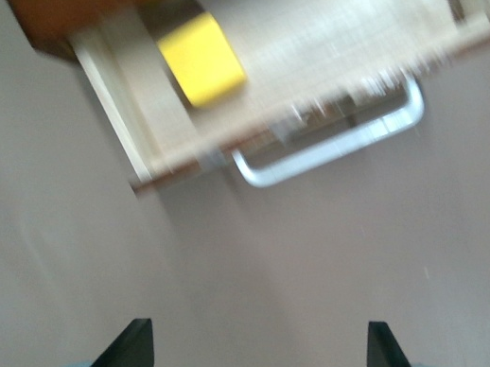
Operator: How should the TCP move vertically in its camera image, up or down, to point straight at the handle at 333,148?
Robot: up
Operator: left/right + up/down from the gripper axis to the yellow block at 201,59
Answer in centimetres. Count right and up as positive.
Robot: -5.5, 15.3
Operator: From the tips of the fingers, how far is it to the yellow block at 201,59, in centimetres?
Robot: 21.5
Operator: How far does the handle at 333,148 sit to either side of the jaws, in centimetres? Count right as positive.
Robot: 5.1
